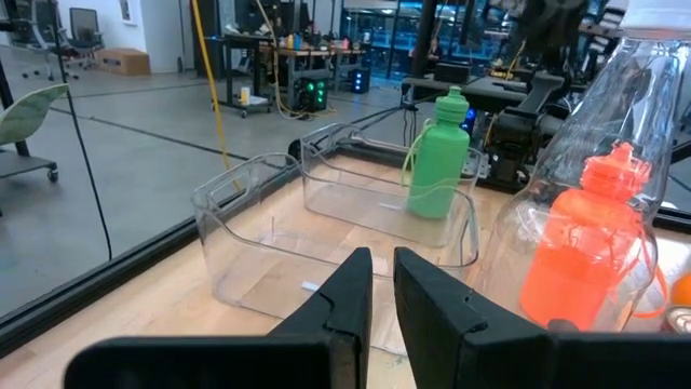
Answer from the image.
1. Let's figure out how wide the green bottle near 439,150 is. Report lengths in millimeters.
about 72 mm
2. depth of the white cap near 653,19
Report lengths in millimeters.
about 149 mm
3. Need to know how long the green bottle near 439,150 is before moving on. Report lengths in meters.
about 0.196 m
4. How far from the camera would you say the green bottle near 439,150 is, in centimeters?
about 50.0 cm
